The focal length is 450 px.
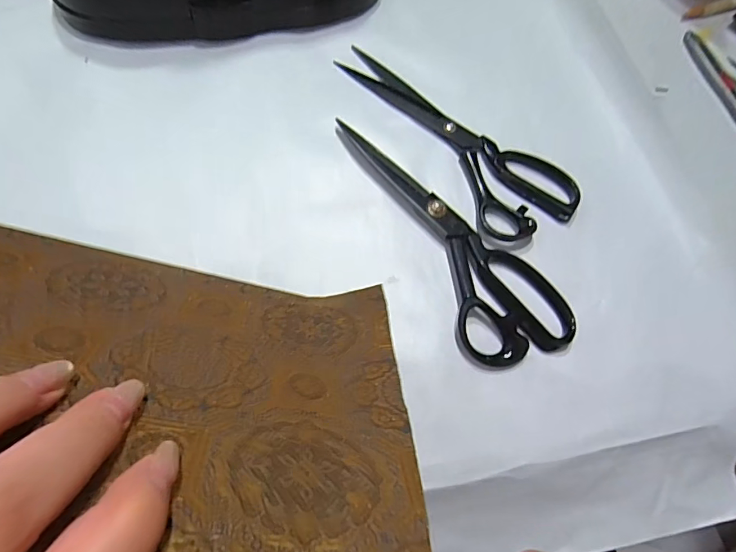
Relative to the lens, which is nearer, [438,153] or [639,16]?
[438,153]

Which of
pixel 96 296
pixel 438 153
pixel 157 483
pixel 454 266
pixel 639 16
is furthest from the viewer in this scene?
pixel 639 16

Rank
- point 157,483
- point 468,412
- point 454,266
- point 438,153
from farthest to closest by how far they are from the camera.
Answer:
1. point 438,153
2. point 454,266
3. point 468,412
4. point 157,483

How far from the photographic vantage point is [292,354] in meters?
0.207

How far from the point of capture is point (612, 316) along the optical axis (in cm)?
34.4

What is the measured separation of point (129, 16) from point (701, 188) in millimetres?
513

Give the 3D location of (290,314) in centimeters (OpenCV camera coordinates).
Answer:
(-4.1, 2.1, 23.8)

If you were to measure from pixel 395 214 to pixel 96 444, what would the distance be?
27.9cm

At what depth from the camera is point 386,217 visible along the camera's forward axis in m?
0.365

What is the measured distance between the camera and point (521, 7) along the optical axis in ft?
1.485

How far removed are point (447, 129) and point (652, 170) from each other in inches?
6.69

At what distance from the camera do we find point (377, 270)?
0.346 m

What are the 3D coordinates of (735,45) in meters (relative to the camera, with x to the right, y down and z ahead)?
(0.353, -0.221, 0.454)

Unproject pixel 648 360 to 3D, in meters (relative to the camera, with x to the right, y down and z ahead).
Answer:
(0.205, 0.062, 0.335)

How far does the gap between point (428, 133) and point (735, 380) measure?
0.970 feet

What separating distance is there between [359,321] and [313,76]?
27.7cm

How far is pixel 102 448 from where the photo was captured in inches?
4.80

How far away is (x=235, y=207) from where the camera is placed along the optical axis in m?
0.368

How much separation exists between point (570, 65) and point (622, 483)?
35.4cm

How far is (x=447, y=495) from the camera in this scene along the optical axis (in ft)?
0.965

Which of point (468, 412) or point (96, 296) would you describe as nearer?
point (96, 296)

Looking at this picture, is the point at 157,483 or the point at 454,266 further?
the point at 454,266

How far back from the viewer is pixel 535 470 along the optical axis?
0.304m
